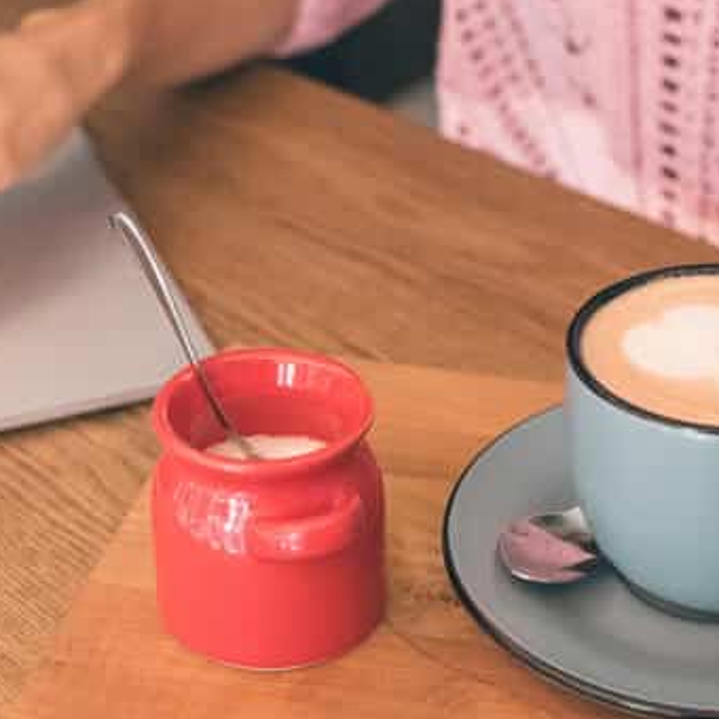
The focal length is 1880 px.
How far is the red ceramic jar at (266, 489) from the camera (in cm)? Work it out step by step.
Opposite edges: (266, 348), (266, 669)
True size across the line of sight ≈ 10.3 cm
Size in the image = 669 - 348 = 321 px
Depth = focal length * true size / size in the image = 1880 * 10.3 / 321 = 60.3 cm
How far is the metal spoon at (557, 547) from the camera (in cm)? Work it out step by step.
Opposite edges: (496, 551), (600, 551)
True size across the line of sight ≈ 3.5 cm
Size in the image = 600 - 496 = 104 px
Depth = focal length * true size / size in the image = 1880 * 3.5 / 104 = 63.3 cm
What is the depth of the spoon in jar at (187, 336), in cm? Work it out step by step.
Opposite edges: (120, 209), (247, 458)
True size across the line of sight ≈ 9.9 cm
Size in the image = sqrt((247 - 120)^2 + (458 - 209)^2) = 280 px
Depth = focal length * true size / size in the image = 1880 * 9.9 / 280 = 66.5 cm
